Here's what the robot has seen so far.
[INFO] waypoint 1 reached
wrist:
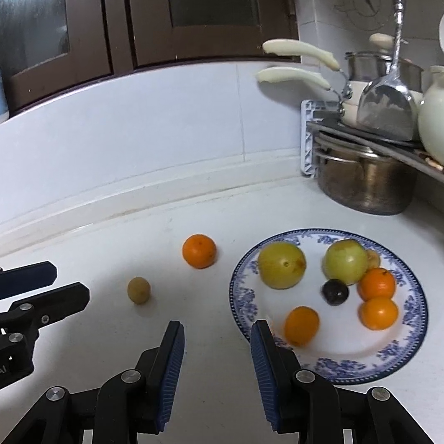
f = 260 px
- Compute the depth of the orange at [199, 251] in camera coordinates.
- 29.1 centimeters.
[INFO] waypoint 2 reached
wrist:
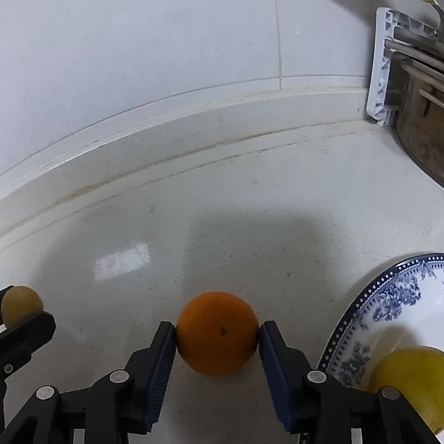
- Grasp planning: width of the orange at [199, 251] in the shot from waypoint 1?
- 4.1 centimeters.
